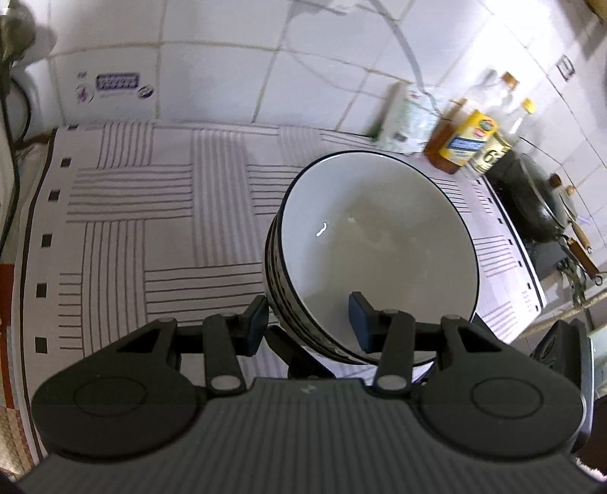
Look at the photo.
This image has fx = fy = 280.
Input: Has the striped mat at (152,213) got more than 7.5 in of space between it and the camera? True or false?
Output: true
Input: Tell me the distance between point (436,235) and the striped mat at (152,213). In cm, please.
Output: 27.3 cm
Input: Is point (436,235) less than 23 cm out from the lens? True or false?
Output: true
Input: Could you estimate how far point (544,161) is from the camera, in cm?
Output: 81.3 cm
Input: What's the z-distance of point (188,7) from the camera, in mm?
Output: 226 mm
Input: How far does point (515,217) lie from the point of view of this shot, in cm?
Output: 61.5 cm
